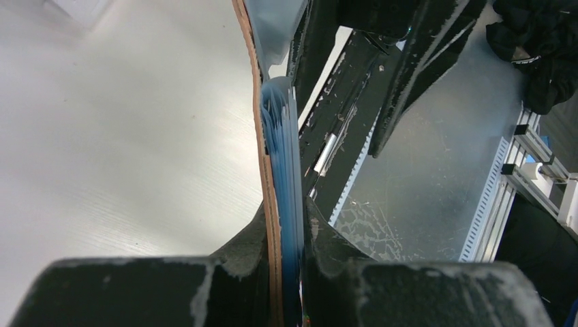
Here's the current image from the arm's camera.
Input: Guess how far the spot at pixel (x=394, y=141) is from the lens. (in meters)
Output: Approximately 0.545 meters.
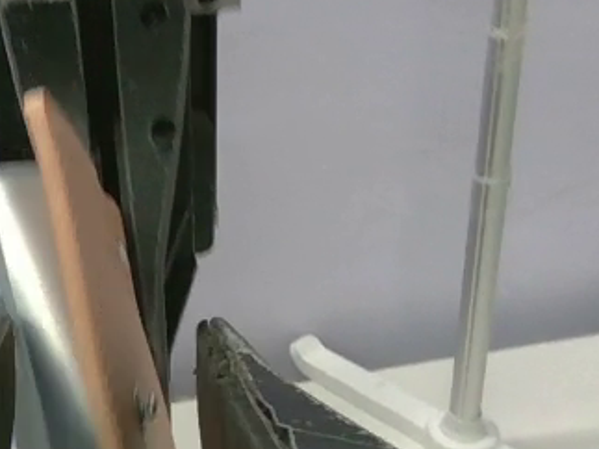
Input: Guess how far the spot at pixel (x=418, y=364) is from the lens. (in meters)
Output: Approximately 0.821 meters.
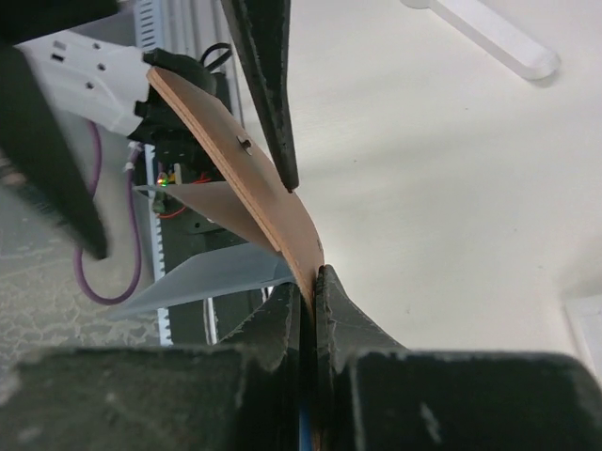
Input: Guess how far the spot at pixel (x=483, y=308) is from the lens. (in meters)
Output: Approximately 0.399 meters.
